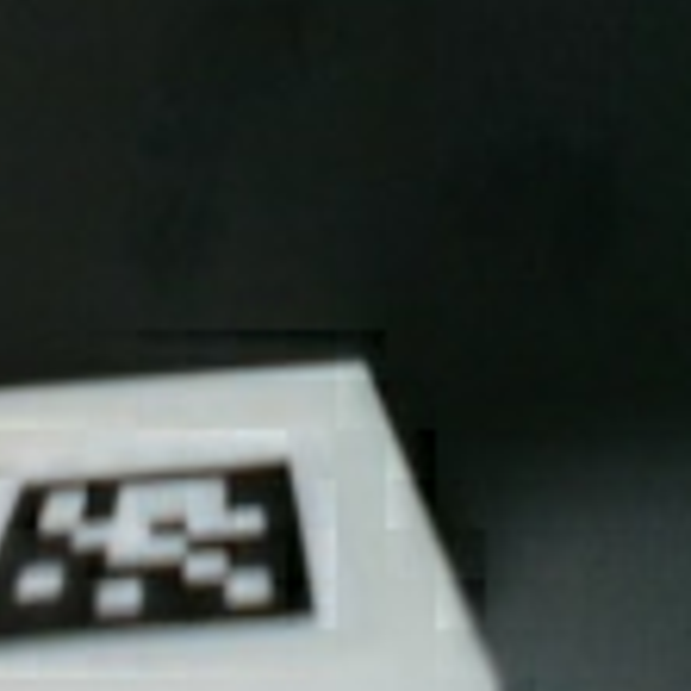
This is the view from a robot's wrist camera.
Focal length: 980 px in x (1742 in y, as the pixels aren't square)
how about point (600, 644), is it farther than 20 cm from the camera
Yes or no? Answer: no
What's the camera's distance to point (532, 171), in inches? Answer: approximately 3.5 in
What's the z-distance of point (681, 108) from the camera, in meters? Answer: approximately 0.088 m
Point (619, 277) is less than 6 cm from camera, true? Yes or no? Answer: no
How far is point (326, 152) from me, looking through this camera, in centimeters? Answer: approximately 8.6 cm
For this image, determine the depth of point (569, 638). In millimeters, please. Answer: approximately 94 mm
